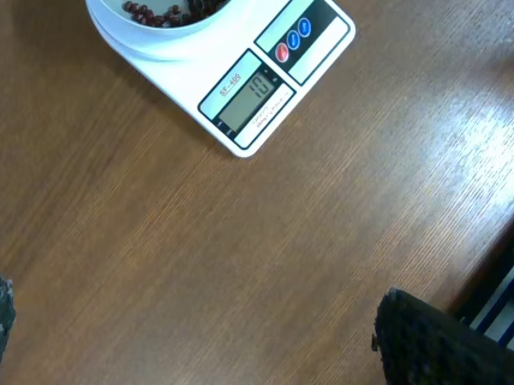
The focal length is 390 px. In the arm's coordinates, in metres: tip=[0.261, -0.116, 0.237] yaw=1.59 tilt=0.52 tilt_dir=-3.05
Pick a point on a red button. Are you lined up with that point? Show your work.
Red button: at (281, 50)
Where the gripper would land: (210, 226)
Gap right in the image ≈ 0.059 m
Gap up in the image ≈ 0.150 m
Image right, in the arm's axes = (cos(yaw), sin(yaw)) = (cos(1.59), sin(1.59)) = (-0.019, 1.000)
Image up, in the arm's axes = (-sin(yaw), cos(yaw)) = (-1.000, -0.019)
Move = gap right × image right + gap up × image up = 0.059 × (-0.019, 1.000) + 0.150 × (-1.000, -0.019) = (-0.151, 0.056) m
Target = tip + move = (0.261, -0.116) + (-0.151, 0.056) = (0.110, -0.060) m
Length of the move = √((-0.151)² + 0.056²) = 0.161 m
Lined up (within 0.02 m)? 0.161 ≥ 0.02, so no
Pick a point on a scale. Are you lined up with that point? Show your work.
Scale: at (237, 71)
Where the gripper would land: (210, 226)
Gap right in the image ≈ 0.022 m
Gap up in the image ≈ 0.131 m
Image right, in the arm's axes = (cos(yaw), sin(yaw)) = (cos(1.59), sin(1.59)) = (-0.019, 1.000)
Image up, in the arm's axes = (-sin(yaw), cos(yaw)) = (-1.000, -0.019)
Move = gap right × image right + gap up × image up = 0.022 × (-0.019, 1.000) + 0.131 × (-1.000, -0.019) = (-0.131, 0.020) m
Target = tip + move = (0.261, -0.116) + (-0.131, 0.020) = (0.130, -0.096) m
Length of the move = √((-0.131)² + 0.020²) = 0.133 m
Lined up (within 0.02 m)? 0.133 ≥ 0.02, so no
